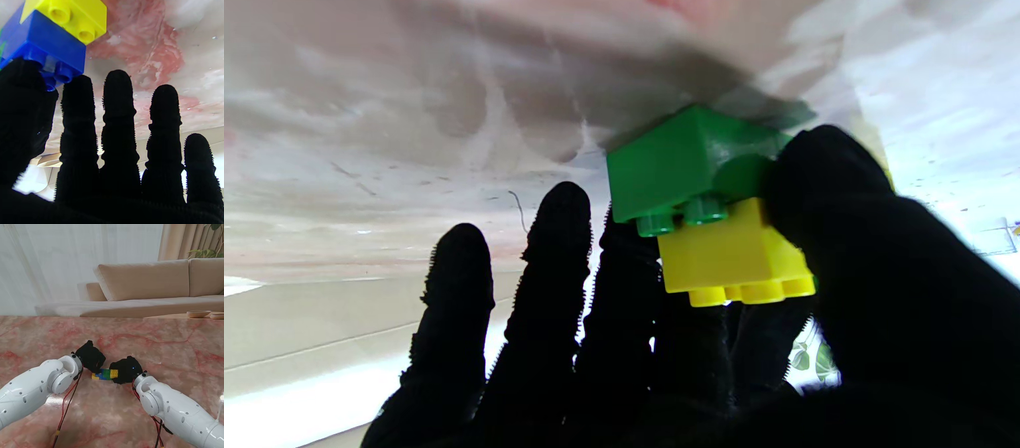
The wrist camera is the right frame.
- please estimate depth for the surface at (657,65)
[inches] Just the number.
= 2.5
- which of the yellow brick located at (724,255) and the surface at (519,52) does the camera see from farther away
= yellow brick located at (724,255)
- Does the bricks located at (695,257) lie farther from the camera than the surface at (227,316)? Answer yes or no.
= No.
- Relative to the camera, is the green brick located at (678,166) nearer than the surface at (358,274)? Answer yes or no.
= Yes.
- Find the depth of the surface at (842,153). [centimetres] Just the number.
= 7.5
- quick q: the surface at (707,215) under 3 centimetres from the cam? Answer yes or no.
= No.
